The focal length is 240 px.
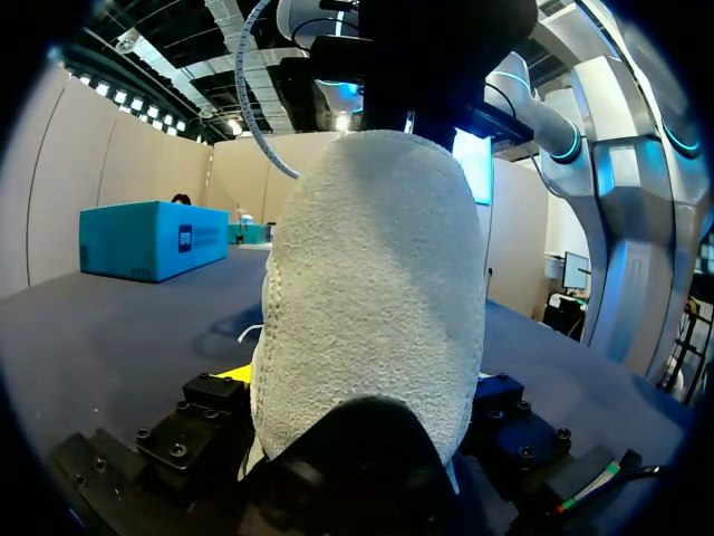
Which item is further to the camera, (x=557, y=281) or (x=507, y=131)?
(x=557, y=281)

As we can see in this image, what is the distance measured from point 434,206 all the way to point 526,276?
9.370ft

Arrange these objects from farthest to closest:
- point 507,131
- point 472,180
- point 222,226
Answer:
1. point 472,180
2. point 222,226
3. point 507,131

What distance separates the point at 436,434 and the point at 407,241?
4.9 centimetres

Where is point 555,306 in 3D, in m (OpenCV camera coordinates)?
(2.022, 0.332, 1.730)

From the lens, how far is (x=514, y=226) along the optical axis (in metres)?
2.088

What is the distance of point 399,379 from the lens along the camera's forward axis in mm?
48

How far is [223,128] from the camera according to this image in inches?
166.97

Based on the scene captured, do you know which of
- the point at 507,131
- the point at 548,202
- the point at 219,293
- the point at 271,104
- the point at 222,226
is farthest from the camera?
the point at 271,104

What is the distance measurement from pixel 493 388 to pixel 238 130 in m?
6.179

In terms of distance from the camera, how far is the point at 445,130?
0.096 m

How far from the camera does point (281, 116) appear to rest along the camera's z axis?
4.094 metres

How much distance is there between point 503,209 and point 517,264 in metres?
0.617

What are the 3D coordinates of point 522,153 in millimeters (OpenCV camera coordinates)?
(2527, -1806, 2541)

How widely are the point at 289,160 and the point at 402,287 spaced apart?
250.4 cm

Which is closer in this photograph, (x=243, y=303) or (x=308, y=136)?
(x=243, y=303)

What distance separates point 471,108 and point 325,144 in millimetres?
2384

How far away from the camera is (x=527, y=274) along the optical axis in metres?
2.161

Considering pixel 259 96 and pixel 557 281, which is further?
pixel 259 96

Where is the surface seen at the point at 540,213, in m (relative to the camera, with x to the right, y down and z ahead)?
(2.123, -0.683, 2.019)

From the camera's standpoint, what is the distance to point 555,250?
1989 mm

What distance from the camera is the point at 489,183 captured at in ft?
4.529

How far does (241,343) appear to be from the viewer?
0.187 meters
